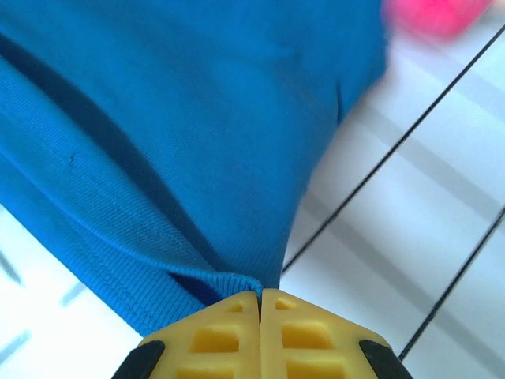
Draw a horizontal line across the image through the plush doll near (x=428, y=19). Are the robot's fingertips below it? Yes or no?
Yes.
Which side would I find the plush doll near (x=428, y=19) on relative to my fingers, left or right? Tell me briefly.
Right.
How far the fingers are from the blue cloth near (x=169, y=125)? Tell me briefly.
Looks like 15.6cm.
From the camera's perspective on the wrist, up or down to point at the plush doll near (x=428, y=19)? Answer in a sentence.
I'd say up.
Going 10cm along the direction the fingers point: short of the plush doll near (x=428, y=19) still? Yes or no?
Yes.
